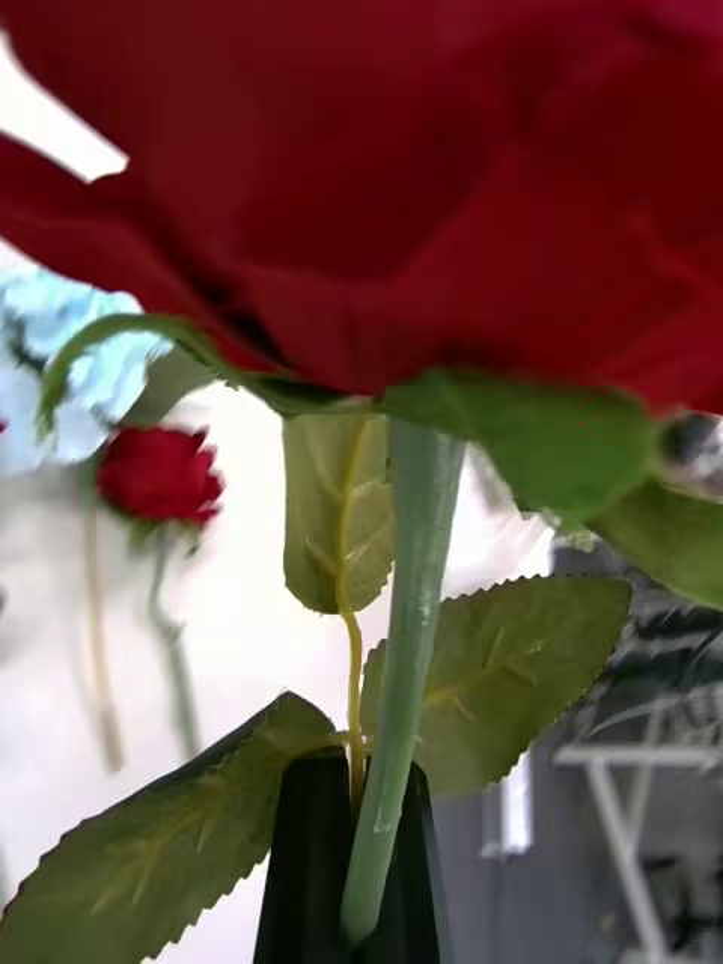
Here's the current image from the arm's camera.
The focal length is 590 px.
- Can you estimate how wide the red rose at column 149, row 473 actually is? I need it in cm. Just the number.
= 7.9
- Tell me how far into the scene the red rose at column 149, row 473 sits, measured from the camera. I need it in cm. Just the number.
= 37.1
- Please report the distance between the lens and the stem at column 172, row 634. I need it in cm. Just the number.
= 41.2
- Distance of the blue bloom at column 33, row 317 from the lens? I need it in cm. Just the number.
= 30.1
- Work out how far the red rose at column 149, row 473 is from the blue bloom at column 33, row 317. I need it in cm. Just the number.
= 11.2
